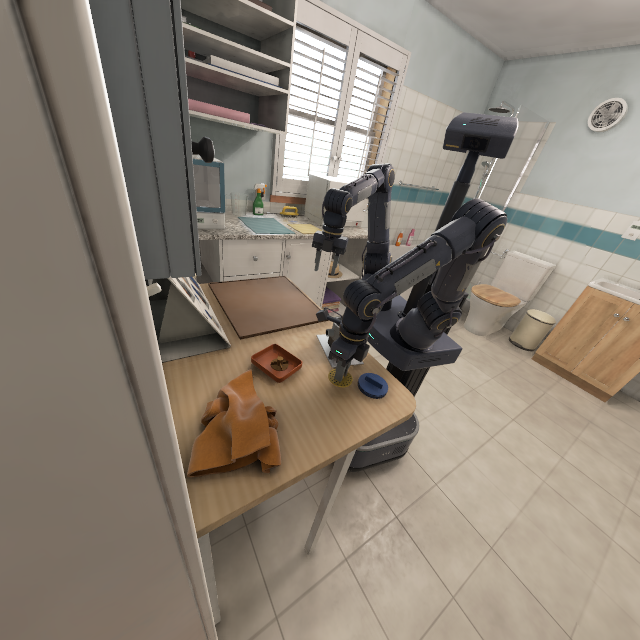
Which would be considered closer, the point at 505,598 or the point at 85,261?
the point at 85,261

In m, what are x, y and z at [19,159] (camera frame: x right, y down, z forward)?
(-0.080, -0.043, 0.070)

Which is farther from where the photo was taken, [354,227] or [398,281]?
[354,227]

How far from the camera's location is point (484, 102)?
283.2 centimetres

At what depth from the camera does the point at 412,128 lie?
2525mm

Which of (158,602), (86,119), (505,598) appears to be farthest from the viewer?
(505,598)

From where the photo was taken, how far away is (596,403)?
2.191 metres

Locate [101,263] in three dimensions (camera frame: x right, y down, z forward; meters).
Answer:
(-0.076, -0.020, 0.092)

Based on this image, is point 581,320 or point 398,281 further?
point 581,320

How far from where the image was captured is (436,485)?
138.5 cm

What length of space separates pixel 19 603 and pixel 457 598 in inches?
56.95

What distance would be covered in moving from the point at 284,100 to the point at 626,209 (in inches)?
112.12

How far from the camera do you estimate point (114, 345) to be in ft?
0.357

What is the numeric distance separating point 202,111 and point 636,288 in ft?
11.360

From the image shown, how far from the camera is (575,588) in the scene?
43.88 inches

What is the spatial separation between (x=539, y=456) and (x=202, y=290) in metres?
2.163

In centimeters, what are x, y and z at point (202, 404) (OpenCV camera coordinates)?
(-27.4, 19.7, 61.4)

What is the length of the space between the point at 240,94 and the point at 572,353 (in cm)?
329.2

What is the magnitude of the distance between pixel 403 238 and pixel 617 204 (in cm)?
181.8

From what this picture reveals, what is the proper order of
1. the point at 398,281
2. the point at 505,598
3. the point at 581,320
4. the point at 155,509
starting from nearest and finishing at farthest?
the point at 155,509, the point at 398,281, the point at 505,598, the point at 581,320

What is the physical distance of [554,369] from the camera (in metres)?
2.465

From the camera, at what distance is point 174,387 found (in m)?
0.641

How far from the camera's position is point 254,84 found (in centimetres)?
140.3
